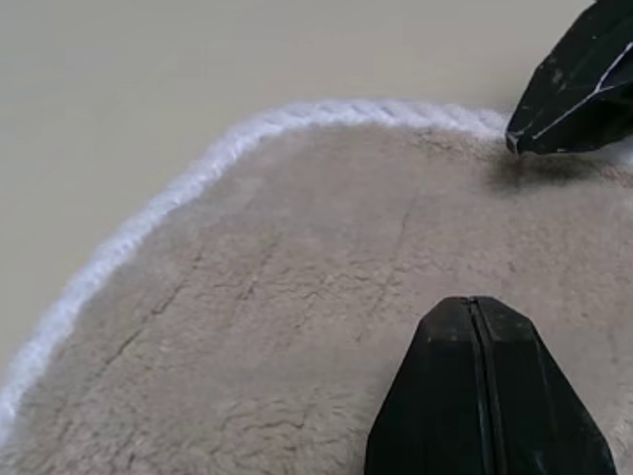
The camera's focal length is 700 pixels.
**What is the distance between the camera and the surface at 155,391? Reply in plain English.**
15.3 centimetres from the camera.

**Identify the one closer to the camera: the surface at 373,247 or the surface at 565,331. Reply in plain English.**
Going with the surface at 565,331.

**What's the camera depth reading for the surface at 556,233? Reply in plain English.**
It's roughly 18.1 centimetres from the lens.

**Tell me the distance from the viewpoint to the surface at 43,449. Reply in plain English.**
That's 14.7 centimetres.

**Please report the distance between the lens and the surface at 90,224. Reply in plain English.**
Estimated at 26.2 centimetres.

